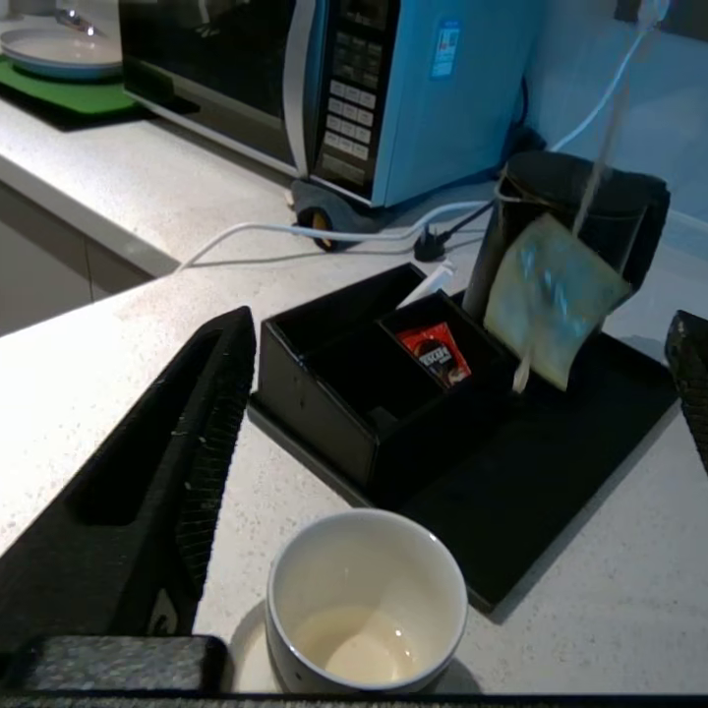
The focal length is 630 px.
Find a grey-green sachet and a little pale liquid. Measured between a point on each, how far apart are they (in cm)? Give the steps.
Grey-green sachet: pixel (552, 296), depth ≈ 46.4 cm
Little pale liquid: pixel (355, 643), depth ≈ 30.7 cm
Offset across the image ≈ 22.8 cm
Depth offset = 46.4 - 30.7 = 15.7 cm
Straight-line distance = sqrt(offset across the image^2 + depth offset^2) = sqrt(22.8^2 + 15.7^2) = 27.7 cm
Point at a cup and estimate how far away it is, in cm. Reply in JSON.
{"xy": [365, 601], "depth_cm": 31.3}
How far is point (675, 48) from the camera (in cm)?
78.8
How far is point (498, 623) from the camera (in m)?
0.385
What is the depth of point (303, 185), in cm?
73.1
